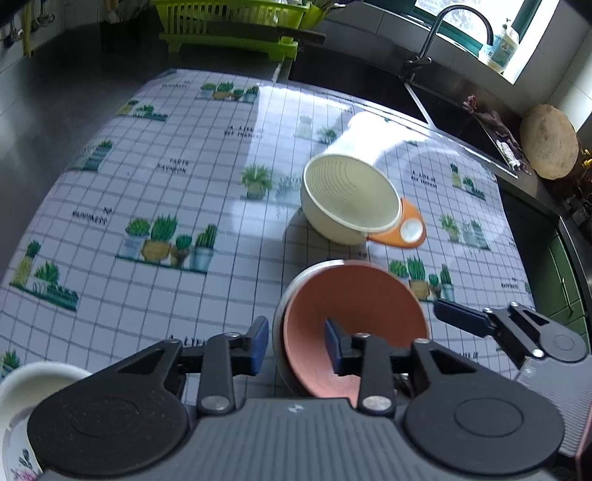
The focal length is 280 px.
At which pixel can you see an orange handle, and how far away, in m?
(405, 224), 0.277 m

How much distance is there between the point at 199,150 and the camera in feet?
1.094

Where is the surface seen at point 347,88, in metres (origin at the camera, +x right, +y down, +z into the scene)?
(0.133, -0.431, 0.608)

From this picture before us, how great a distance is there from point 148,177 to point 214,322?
7.78 inches

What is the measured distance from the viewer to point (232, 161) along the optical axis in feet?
1.098

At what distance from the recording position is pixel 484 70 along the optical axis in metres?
0.726

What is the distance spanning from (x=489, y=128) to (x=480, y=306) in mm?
929

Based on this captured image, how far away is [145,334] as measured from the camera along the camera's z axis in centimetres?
21.1

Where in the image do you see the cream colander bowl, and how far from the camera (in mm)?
(347,201), 327 mm

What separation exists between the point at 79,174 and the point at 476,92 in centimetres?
130.2

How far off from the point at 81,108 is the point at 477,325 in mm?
705

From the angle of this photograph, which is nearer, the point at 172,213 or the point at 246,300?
the point at 246,300

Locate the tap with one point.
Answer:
(433,33)

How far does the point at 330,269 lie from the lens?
0.643 feet

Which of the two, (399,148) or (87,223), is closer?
(87,223)

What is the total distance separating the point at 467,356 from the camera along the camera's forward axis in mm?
271

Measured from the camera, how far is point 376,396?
6.0cm

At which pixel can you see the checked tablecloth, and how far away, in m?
(147, 184), 0.287 m

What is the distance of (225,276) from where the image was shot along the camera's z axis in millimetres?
259

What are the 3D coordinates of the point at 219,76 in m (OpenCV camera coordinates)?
(-0.144, -0.336, 0.422)

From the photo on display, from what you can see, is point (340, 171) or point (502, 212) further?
point (502, 212)
